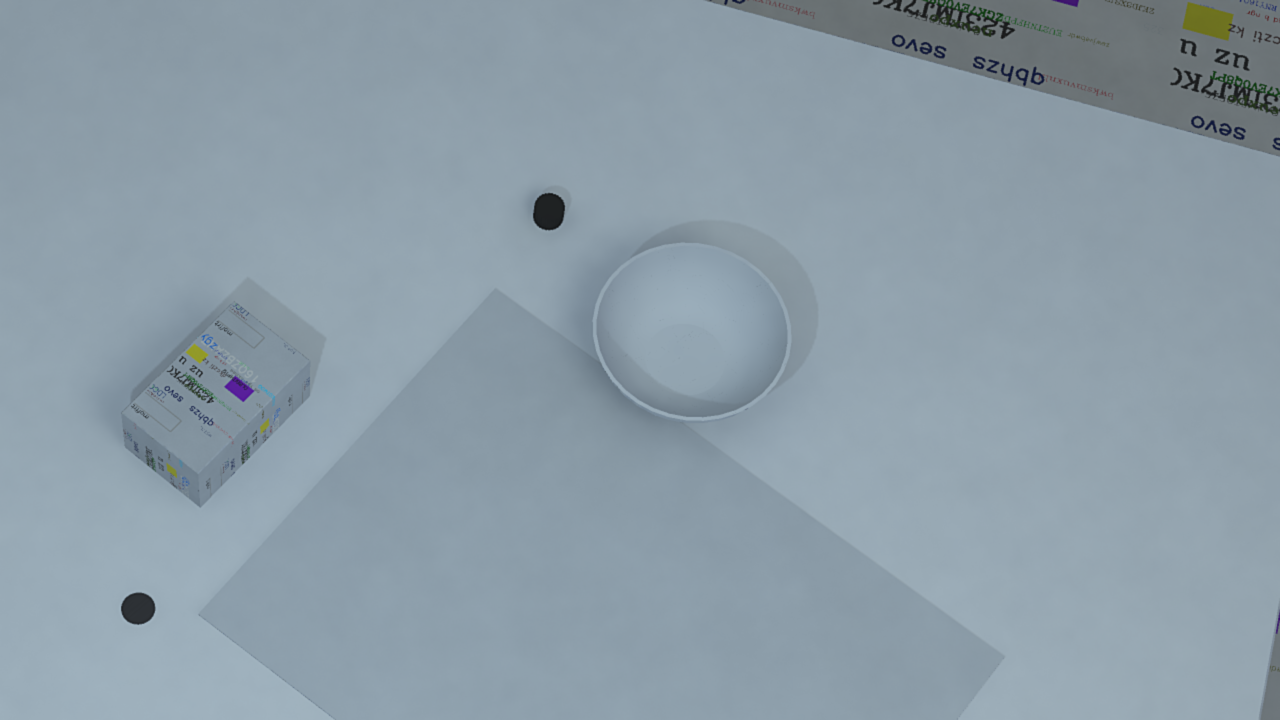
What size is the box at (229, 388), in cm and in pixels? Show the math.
Real size ≈ 13.9 cm
Opposite edges: (152, 468), (280, 337)
Size in the image = √((280 - 152)² + (468 - 337)²) = 183 px
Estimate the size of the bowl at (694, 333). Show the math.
Real size ≈ 15.4 cm
Opposite edges: (593, 333), (790, 333)
Size in the image = 790 - 593 = 197 px
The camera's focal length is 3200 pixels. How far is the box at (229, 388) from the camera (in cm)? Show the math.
Distance = focal length · real size / size in the image = 3200 · 13.9 / 183 = 243.1 cm
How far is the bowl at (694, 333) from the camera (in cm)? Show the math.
Distance = focal length · real size / size in the image = 3200 · 15.4 / 197 = 250.2 cm
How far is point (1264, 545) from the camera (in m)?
2.517
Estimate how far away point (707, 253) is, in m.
2.529
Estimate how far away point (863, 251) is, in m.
2.601
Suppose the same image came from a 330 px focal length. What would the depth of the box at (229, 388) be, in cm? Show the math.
Distance = focal length · real size / size in the image = 330 · 13.9 / 183 = 25.1 cm
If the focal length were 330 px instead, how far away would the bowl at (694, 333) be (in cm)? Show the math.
Distance = focal length · real size / size in the image = 330 · 15.4 / 197 = 25.8 cm
